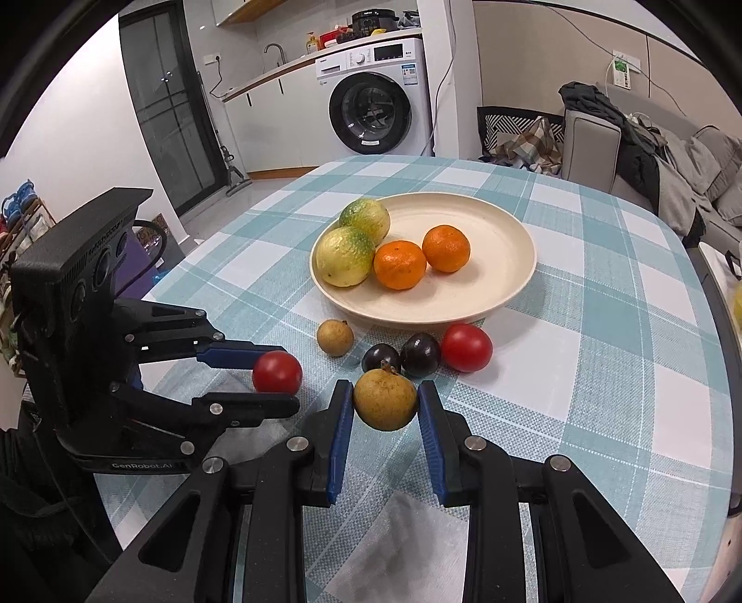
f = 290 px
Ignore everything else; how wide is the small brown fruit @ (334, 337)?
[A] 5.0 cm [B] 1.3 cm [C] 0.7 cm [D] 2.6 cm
[D]
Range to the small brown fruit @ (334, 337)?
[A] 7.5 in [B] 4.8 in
[A]
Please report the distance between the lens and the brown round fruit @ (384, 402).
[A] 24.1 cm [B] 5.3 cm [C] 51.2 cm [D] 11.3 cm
[D]
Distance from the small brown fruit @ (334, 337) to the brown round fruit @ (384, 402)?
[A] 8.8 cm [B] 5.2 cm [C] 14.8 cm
[A]
